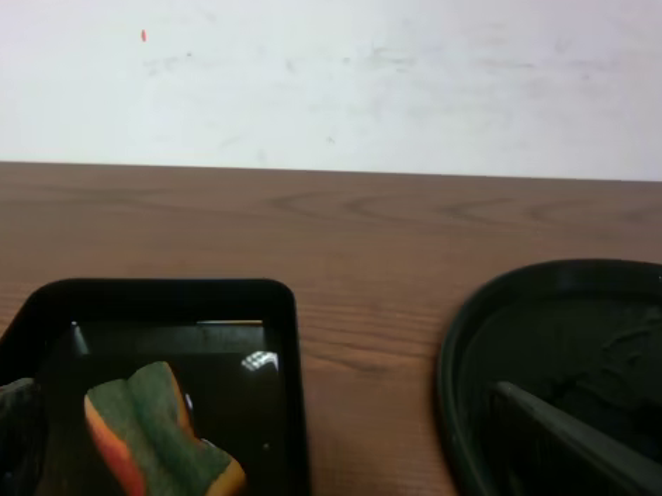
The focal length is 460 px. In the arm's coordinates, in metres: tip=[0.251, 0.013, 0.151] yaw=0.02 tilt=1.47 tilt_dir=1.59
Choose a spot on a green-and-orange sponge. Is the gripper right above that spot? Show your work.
Green-and-orange sponge: at (163, 462)
Going straight down, the gripper lands: below the image
Gap right in the image ≈ -0.047 m
Gap up in the image ≈ 0.070 m
Image right, in the arm's axes = (cos(yaw), sin(yaw)) = (cos(0.02), sin(0.02)) = (1.000, 0.020)
Image up, in the arm's axes = (-sin(yaw), cos(yaw)) = (-0.020, 1.000)
Move = gap right × image right + gap up × image up = -0.047 × (1.000, 0.020) + 0.070 × (-0.020, 1.000) = (-0.048, 0.069) m
New position = tip + move = (0.251, 0.013) + (-0.048, 0.069) = (0.203, 0.082) m
Length of the move = √((-0.048)² + 0.069²) = 0.084 m
Lined up (within 0.02 m)? 0.084 ≥ 0.02, so no
